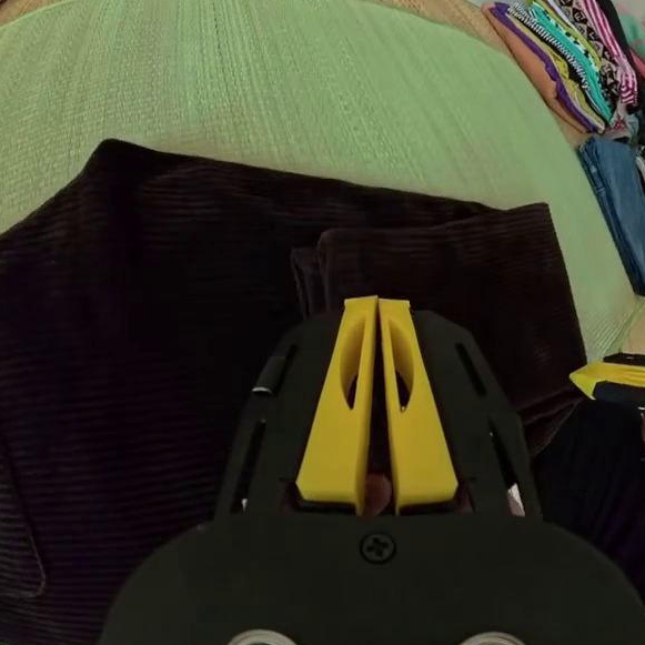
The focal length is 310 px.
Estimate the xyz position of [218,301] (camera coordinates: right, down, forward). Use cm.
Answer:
(-8.7, -1.7, 25.4)

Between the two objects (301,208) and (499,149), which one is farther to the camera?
(499,149)

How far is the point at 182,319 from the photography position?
24.3 centimetres

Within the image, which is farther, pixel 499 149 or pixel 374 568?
pixel 499 149

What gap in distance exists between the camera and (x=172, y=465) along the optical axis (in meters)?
0.220

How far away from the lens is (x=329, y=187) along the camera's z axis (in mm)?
307

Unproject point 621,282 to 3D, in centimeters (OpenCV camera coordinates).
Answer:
(78.6, -10.6, 57.9)

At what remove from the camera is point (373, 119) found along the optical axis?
39.0cm

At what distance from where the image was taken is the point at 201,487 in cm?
22.3

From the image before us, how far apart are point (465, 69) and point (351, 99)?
40.9 cm

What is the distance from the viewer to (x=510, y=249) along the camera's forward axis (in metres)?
0.318

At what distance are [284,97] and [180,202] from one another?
223 millimetres

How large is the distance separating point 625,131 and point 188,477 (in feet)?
5.684

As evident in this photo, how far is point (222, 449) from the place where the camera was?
23.5 centimetres

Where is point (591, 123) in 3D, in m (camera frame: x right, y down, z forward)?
(0.944, -0.741, 0.714)

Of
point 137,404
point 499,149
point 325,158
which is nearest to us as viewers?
point 137,404

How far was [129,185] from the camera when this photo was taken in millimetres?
230

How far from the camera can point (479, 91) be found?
0.521 metres

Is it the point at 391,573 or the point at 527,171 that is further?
the point at 527,171

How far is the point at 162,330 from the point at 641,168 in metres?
1.652

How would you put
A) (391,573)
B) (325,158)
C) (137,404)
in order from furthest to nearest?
(325,158), (137,404), (391,573)

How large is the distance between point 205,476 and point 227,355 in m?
0.098

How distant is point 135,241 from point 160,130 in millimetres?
157
